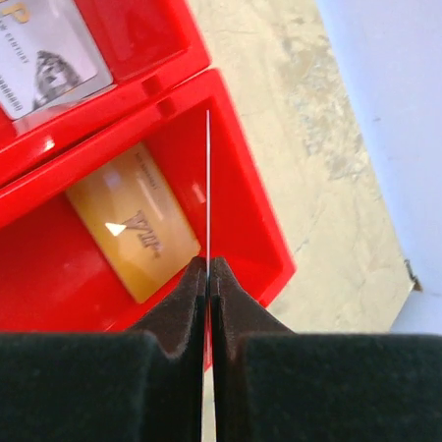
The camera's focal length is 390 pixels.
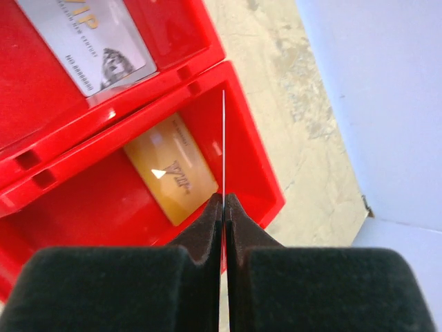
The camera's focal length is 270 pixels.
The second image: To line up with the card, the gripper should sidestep left.
